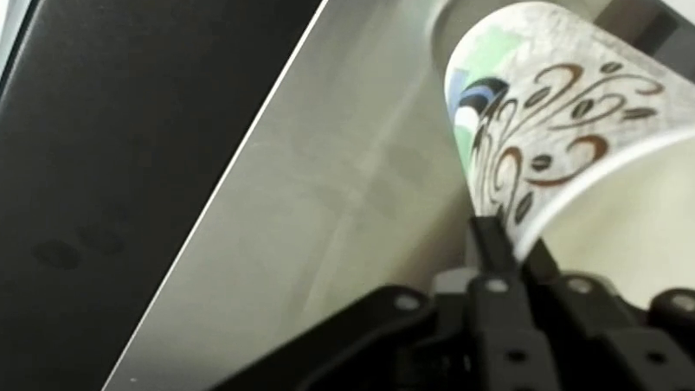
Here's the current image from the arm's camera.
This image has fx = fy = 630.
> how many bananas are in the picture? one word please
zero
> Please report the distance between the lens and the cup located at (578,92).
159 millimeters.
> How far does the point at (384,208) sit from the cup located at (578,92)?
149 millimeters.
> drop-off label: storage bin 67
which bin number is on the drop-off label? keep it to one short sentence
it's bin 67.
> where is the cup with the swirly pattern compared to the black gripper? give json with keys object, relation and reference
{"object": "patterned cup", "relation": "next to", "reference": "black gripper"}
> What distance is the point at (578,59) from the camera at?
173 millimeters.
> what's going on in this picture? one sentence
a black gripper is at a paper cup decorated with brown swirls and coffee beans, with a shiny grey surface and a black panel behind it.
